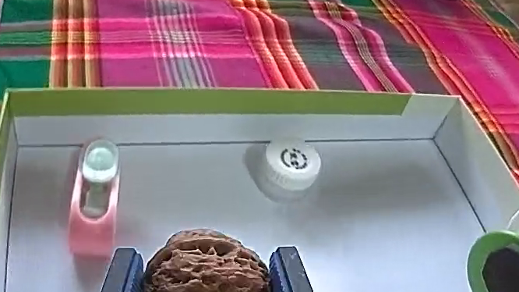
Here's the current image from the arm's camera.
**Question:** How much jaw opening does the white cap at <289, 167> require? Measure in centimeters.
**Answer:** About 2.5 centimeters.

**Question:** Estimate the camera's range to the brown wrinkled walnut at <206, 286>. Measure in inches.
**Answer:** About 4.2 inches.

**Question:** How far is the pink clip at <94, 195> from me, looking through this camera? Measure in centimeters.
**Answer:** About 18.5 centimeters.

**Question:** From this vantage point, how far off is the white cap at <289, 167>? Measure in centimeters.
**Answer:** About 21.1 centimeters.

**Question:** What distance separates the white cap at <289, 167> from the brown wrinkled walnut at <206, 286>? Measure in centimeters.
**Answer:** About 11.2 centimeters.

